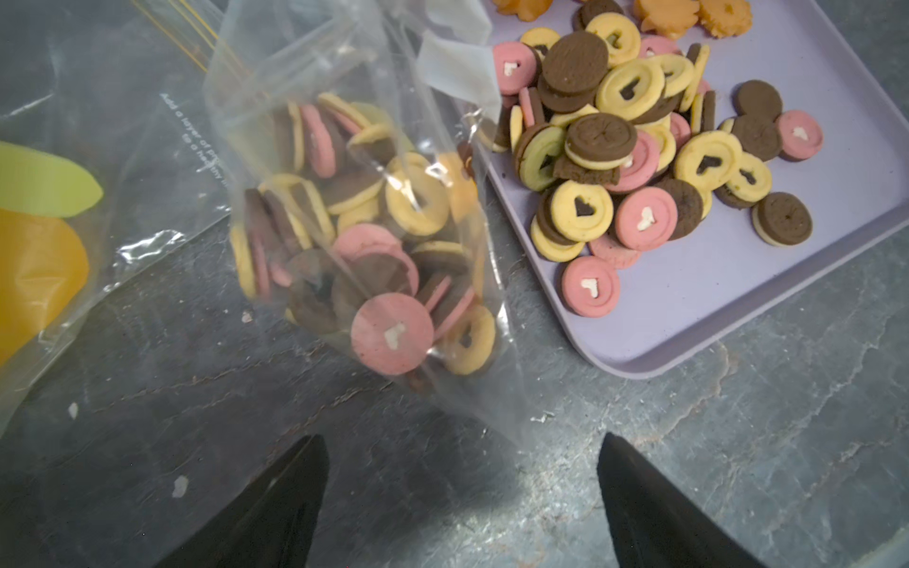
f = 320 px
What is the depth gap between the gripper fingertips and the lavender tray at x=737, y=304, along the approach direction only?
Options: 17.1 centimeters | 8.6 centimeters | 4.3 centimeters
8.6 centimeters

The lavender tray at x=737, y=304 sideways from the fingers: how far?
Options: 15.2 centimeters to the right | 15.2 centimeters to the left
15.2 centimeters to the right

